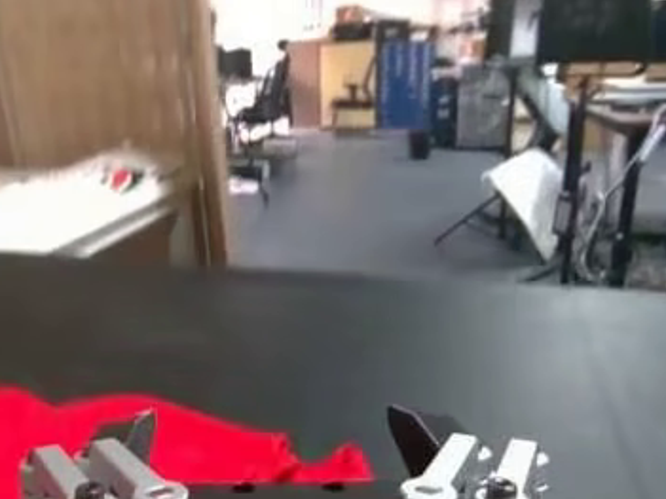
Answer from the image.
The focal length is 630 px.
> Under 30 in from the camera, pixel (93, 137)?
Nope
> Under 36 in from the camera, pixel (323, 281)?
Yep
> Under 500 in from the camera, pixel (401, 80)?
Yep
